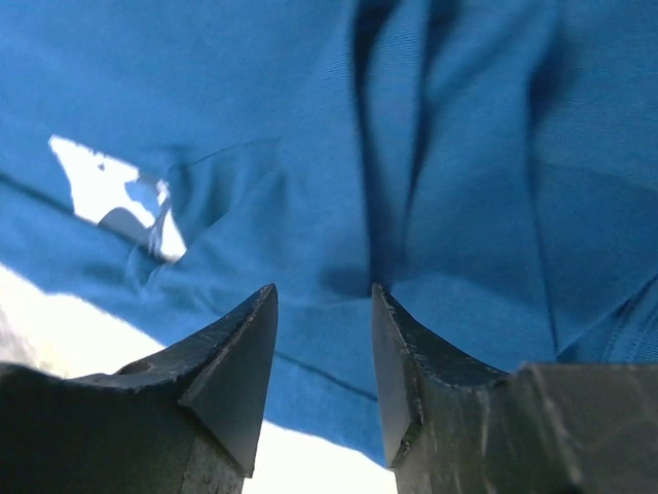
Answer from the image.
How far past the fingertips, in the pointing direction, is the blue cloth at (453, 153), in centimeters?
2.8 centimeters
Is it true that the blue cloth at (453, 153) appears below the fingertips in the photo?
no
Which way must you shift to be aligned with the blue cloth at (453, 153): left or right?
right
